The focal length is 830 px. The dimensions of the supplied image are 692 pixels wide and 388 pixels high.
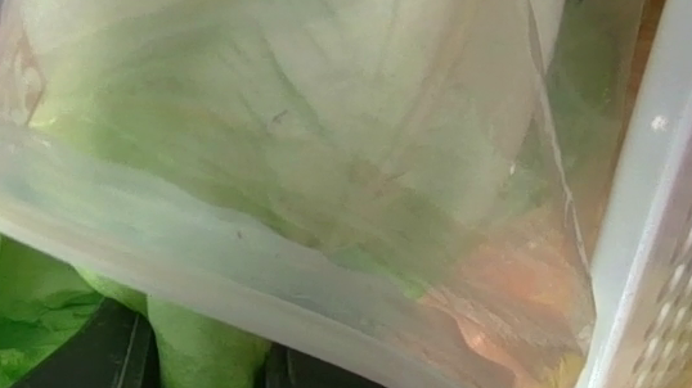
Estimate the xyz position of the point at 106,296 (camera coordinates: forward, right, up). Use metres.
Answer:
(0.116, -0.035, -0.015)

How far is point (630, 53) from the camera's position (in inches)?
8.97

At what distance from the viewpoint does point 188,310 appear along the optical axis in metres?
0.100

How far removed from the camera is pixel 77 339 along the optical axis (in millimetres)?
101

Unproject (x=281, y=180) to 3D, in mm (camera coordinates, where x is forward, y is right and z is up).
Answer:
(114, -9, 2)

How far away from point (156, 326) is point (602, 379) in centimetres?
11.4

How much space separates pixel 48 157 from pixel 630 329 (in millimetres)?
123

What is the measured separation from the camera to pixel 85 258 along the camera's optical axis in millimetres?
102

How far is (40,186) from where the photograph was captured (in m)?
0.103

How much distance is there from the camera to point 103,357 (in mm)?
95

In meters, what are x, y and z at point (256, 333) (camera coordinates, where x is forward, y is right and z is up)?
(0.099, -0.011, -0.017)

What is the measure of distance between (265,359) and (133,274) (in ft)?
0.063

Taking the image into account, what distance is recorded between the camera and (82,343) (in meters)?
0.099

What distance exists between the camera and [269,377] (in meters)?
0.092

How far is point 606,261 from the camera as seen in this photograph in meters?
0.166
